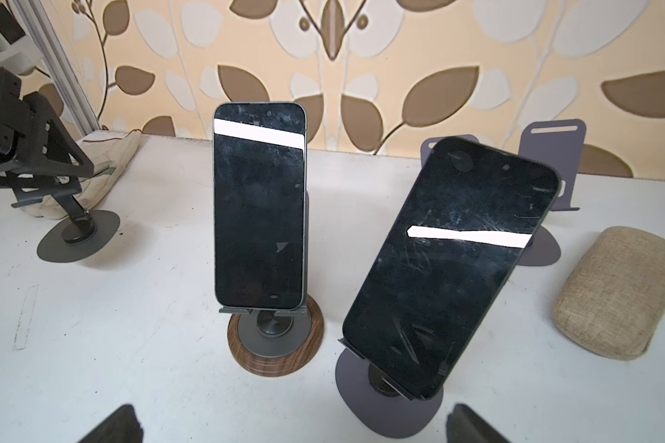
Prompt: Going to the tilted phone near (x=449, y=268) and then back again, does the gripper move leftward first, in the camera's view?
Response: no

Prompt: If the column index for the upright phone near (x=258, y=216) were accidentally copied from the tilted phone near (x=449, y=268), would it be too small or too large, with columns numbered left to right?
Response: too large

